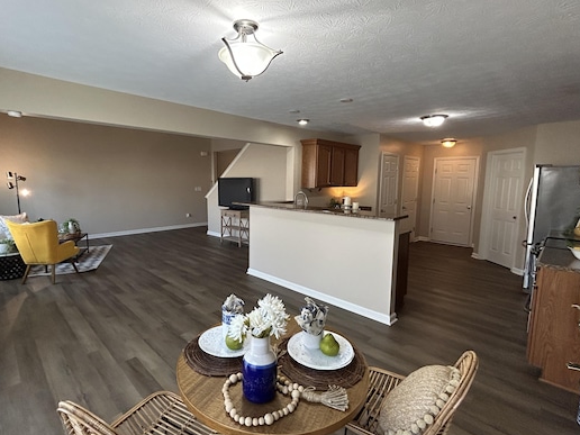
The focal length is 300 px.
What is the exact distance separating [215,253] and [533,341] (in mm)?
4874

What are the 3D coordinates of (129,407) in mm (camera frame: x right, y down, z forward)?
(-1094, 1287, 1948)

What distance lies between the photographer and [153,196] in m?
7.87

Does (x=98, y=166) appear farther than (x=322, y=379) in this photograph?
Yes

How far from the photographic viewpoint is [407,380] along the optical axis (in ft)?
4.55

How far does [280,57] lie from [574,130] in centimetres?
475

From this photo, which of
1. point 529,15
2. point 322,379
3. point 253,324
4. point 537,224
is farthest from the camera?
point 537,224

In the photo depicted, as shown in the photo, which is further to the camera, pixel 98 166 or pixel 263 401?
pixel 98 166

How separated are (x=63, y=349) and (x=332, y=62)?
133 inches

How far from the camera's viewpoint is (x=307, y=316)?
1.41 metres

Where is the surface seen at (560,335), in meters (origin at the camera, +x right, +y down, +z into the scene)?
(1.99, 0.87, 2.37)

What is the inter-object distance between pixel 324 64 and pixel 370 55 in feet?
1.18

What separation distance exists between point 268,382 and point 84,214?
24.6 feet

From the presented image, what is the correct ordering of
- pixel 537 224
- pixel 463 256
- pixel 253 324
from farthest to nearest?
pixel 463 256 → pixel 537 224 → pixel 253 324

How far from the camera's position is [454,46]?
6.80 feet

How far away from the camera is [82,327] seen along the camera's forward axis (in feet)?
9.58

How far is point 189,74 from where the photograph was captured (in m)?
2.52

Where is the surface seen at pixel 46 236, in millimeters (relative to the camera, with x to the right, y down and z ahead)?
(-3424, 266, 3905)

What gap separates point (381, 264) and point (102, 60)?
3.20 meters

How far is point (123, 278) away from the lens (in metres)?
4.37

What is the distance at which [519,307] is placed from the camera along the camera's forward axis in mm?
3810

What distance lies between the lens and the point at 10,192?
577cm

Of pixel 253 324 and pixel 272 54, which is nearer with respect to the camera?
pixel 253 324
